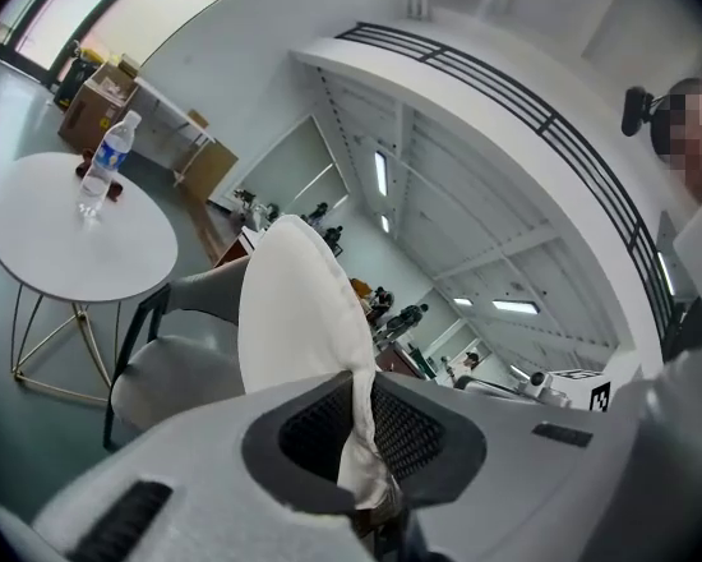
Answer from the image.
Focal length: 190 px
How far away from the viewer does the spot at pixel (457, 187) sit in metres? approx. 2.23 meters
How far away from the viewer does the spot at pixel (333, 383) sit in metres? approx. 0.09 meters
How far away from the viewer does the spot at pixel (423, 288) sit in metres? approx. 4.51 meters
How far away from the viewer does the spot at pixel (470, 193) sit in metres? approx. 2.11 meters
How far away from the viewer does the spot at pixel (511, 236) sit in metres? approx. 1.99 meters
